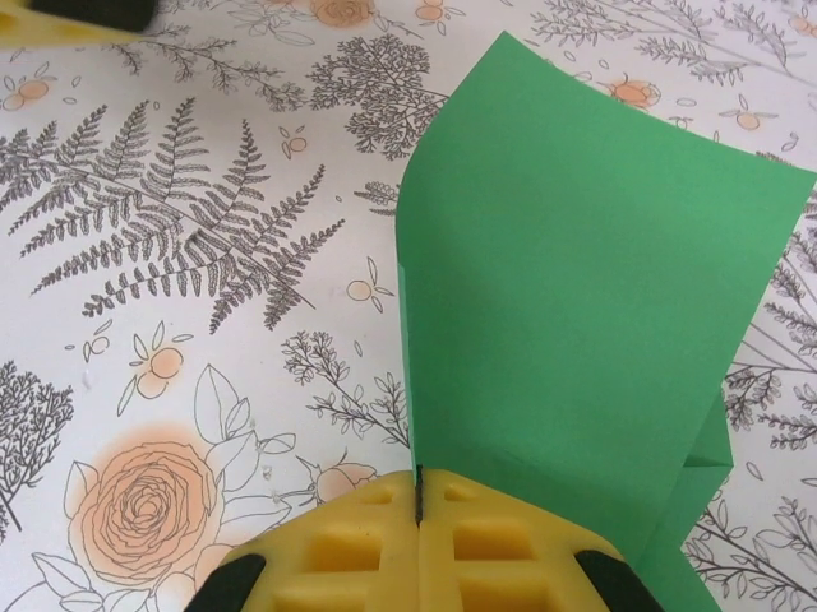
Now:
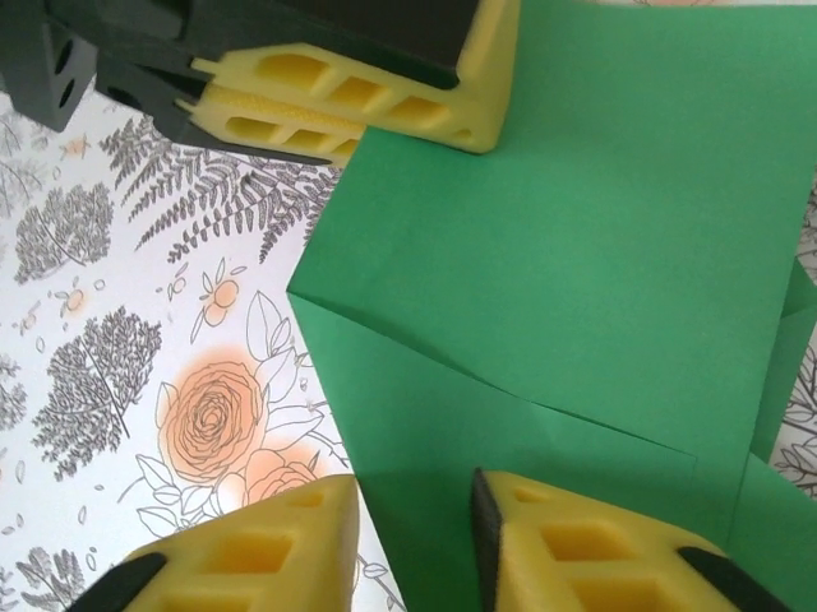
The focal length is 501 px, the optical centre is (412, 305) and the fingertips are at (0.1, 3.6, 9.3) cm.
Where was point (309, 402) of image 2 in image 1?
[274, 492]
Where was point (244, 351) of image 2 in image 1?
[191, 431]
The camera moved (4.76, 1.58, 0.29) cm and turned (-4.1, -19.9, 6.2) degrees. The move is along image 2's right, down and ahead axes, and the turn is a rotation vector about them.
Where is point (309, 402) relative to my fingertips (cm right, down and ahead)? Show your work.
Match in image 1: (274, 492)
Lens distortion: small
Corrected for the turn = (274, 492) rotated by (4.1, 19.9, -6.2) degrees = (470, 451)
Shift in x = 470 − 309 = 161 px
Pixels from centre = 470 − 412 = 58 px
Depth = (focal length × move right − pixels from centre × move ahead) / shift = (501 × 4.76 − 58 × 0.29) / 161 = (2384.76 − 16.82) / 161 = 2367.94 / 161 = 14.7 cm
Right of the camera = (x − centre x) × depth / focal length = (309 − 412) × 14.7 / 501 = -3.0 cm
Down from the camera = (y − centre y) × depth / focal length = (402 − 305) × 14.7 / 501 = 2.8 cm
From the fingertips = (right, down, depth) − fingertips = (-3.0, 2.8, 14.7) − (0.1, 3.6, 9.3) = (-3.1, -0.8, 5.4) cm
Between the fingers? no
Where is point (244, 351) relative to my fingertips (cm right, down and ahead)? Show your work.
Match in image 1: (191, 431)
Lens distortion: small
Corrected for the turn = (191, 431) rotated by (4.1, 19.9, -6.2) degrees = (391, 397)
Shift in x = 391 − 244 = 147 px
Pixels from centre = 391 − 412 = -21 px
Depth = (focal length × move right − pixels from centre × move ahead) / shift = (501 × 4.76 − (-21) × 0.29) / 147 = (2384.76 − (-6.09)) / 147 = 2390.85 / 147 = 16.3 cm
Right of the camera = (x − centre x) × depth / focal length = (244 − 412) × 16.3 / 501 = -5.5 cm
Down from the camera = (y − centre y) × depth / focal length = (351 − 305) × 16.3 / 501 = 1.5 cm
From the fingertips = (right, down, depth) − fingertips = (-5.5, 1.5, 16.3) − (0.1, 3.6, 9.3) = (-5.6, -2.1, 7.0) cm
Between the fingers? no
